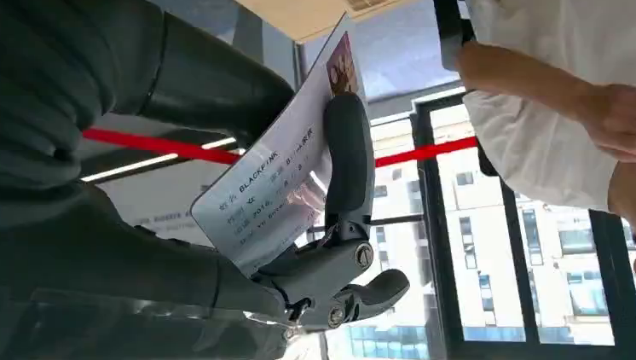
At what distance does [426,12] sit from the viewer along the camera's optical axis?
2147mm

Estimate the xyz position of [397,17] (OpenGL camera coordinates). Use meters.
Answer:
(0.475, 0.968, -2.167)

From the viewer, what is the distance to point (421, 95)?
3.48 m

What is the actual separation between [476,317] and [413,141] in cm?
173.7

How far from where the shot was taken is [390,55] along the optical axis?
2643 millimetres

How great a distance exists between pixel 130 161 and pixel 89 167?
624 mm

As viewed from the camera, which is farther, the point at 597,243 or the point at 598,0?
the point at 597,243

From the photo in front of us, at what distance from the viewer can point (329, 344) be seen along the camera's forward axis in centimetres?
381.6

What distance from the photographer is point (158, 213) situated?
3.72m

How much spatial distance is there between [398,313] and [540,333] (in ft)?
4.00

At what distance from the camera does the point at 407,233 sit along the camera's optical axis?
11.989ft

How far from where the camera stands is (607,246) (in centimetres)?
263.9

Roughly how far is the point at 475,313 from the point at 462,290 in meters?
0.22

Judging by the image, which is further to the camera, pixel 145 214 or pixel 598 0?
pixel 145 214

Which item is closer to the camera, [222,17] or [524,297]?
[222,17]

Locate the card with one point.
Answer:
(273, 187)

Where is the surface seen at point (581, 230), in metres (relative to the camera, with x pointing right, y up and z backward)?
(2.125, -0.410, -2.856)

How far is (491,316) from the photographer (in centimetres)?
311.1
